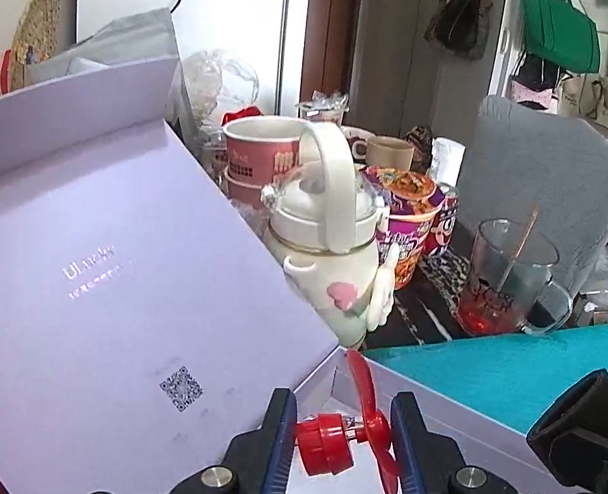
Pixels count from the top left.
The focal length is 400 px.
- What's the range from the camera to the spot at pixel x=432, y=491?
- 6.6 cm.
- Please tell me the depth of the spot at pixel x=206, y=184 as seen from the camera.
- 27.9 cm.
- Would the spot at pixel x=249, y=4 be more than 54 cm from the camera in this shot?
- Yes.
